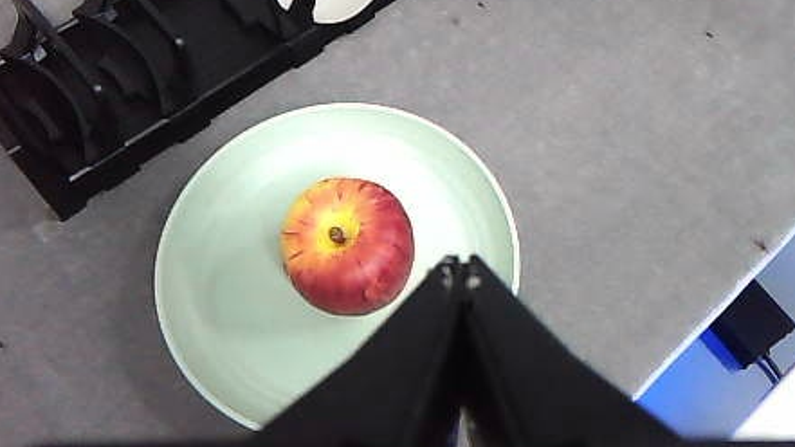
How much is the width of the apple? Tell me briefly. -> roughly 3 inches
Depth estimate for the apple, please. Answer in a sentence. -> Its depth is about 17 inches.
